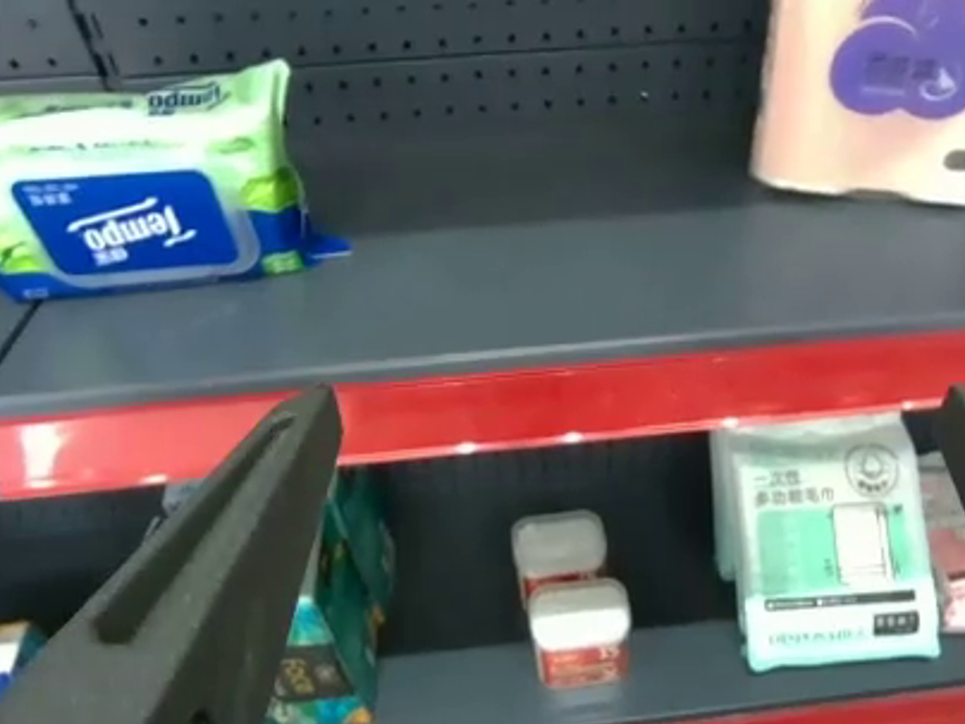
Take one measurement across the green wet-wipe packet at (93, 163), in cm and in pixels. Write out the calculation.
Actual span ≈ 11.0 cm
Edge pixels: (89, 92), (102, 290)
Span in the image = √((102 − 89)² + (290 − 92)²) = 198 px
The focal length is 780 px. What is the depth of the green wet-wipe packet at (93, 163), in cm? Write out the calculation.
Distance = focal length × actual span / span in the image = 780 × 11.0 / 198 = 43.3 cm
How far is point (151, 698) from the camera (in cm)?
7.3
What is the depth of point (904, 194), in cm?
49.2
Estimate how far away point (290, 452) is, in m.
0.112
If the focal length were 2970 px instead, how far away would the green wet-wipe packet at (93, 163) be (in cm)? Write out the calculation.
Distance = focal length × actual span / span in the image = 2970 × 11.0 / 198 = 165.0 cm
